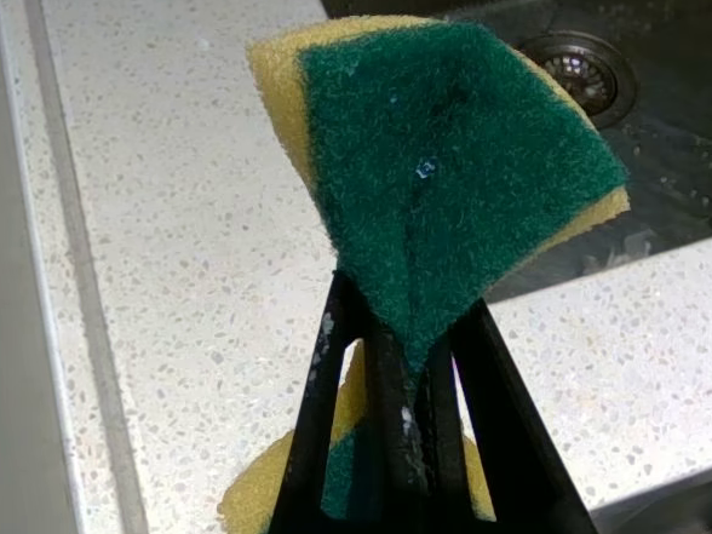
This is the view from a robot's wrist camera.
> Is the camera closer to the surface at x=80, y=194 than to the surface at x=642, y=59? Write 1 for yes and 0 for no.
1
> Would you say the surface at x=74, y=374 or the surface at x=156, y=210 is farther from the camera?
The surface at x=156, y=210.
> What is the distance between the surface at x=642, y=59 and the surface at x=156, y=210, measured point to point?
22.0 in.
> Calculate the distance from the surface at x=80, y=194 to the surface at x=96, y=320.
2.7 in.
